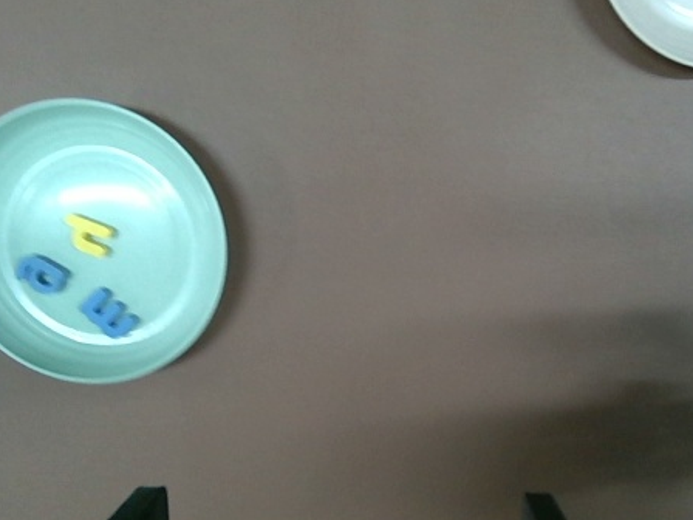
The spot at (132,290) lies at roughly 46cm from the camera.
Looking through the camera, the spot at (559,75) is about 43cm away.
The camera sees the spot at (47,375) at a depth of 47cm.
